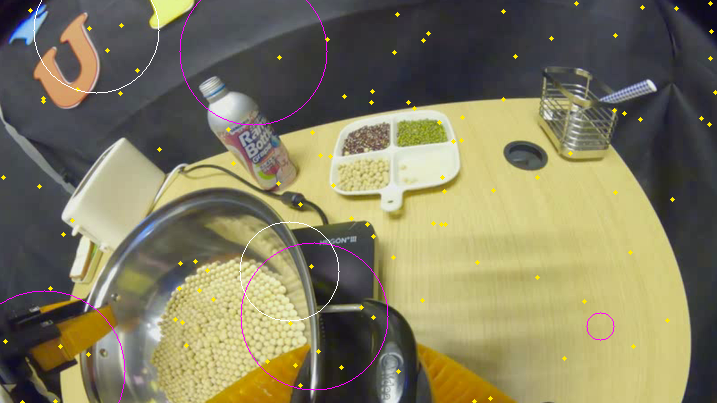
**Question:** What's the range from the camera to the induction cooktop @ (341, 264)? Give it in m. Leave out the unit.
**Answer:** 0.221

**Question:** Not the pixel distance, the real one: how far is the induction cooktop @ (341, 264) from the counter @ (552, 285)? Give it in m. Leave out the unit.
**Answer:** 0.177

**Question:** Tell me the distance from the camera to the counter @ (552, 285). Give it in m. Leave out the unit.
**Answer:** 0.185

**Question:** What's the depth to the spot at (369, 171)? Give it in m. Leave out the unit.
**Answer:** 0.330

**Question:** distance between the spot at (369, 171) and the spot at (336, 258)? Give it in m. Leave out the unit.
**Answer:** 0.141

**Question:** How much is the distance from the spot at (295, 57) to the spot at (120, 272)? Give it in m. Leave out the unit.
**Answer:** 0.468

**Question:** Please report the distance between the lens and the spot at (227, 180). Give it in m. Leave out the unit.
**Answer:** 0.465

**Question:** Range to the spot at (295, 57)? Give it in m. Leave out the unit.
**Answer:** 0.456

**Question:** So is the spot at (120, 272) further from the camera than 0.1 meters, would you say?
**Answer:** yes

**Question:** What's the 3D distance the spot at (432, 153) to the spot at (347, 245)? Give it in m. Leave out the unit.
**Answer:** 0.163

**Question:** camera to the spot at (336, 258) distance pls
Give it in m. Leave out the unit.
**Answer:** 0.226

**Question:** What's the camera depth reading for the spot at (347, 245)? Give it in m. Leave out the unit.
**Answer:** 0.231

